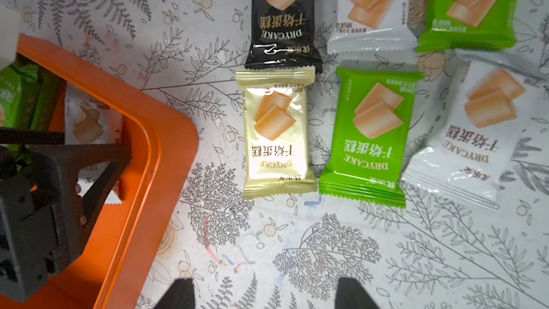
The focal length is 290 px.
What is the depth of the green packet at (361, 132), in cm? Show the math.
Real span ~ 4.4 cm
Endpoints: (334, 128), (406, 139)
Span in the image = sqrt((406 - 334)**2 + (139 - 128)**2) = 73 px
Distance = focal length * real span / span in the image = 290 * 4.4 / 73 = 17.5 cm
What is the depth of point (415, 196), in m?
0.19
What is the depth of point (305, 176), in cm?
19.6
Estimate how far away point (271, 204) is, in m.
0.22
